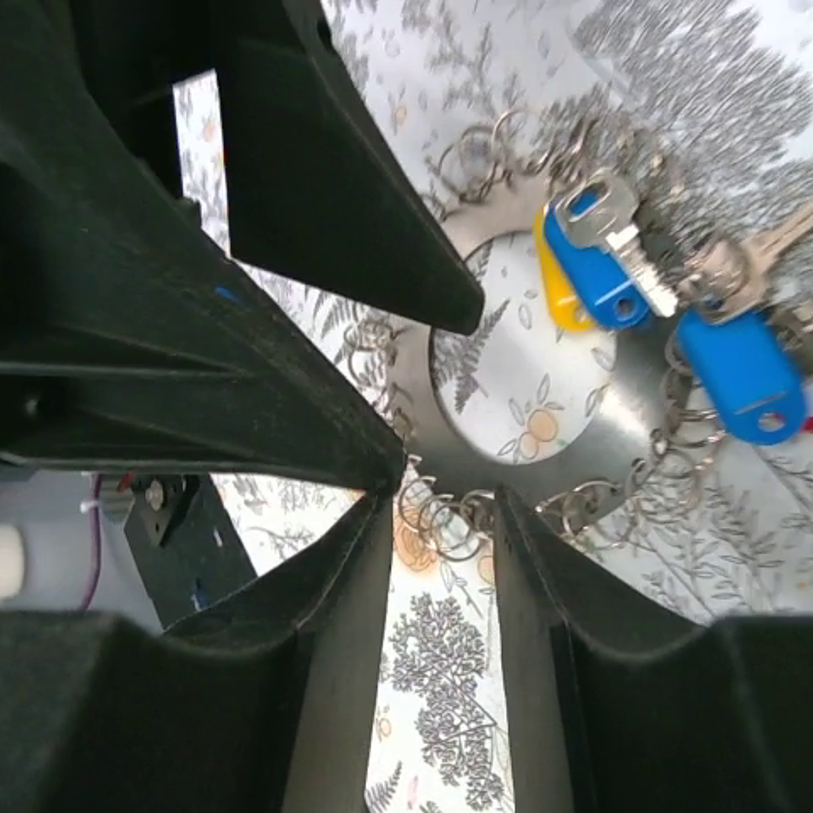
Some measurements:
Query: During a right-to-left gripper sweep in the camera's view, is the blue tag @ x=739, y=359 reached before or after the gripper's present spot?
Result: before
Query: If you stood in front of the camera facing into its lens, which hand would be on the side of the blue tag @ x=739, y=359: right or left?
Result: left
